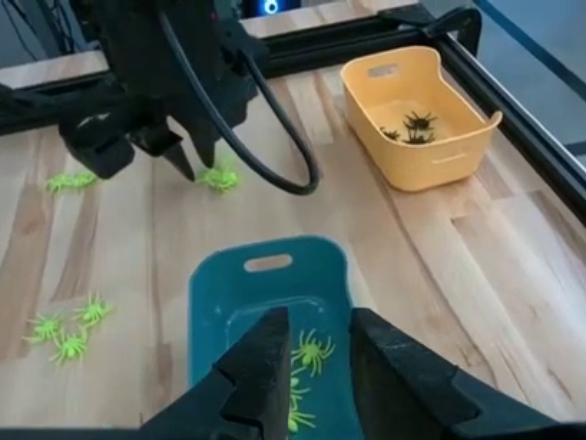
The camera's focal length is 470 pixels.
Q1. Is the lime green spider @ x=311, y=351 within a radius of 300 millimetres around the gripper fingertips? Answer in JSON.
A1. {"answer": true}

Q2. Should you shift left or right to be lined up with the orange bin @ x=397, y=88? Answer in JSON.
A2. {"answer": "right"}

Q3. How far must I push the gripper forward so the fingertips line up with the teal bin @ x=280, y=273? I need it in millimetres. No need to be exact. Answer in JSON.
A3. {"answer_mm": 211}

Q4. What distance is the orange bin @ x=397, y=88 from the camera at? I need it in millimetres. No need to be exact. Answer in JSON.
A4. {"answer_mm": 487}

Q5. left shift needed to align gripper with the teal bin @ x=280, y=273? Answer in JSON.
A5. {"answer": true}

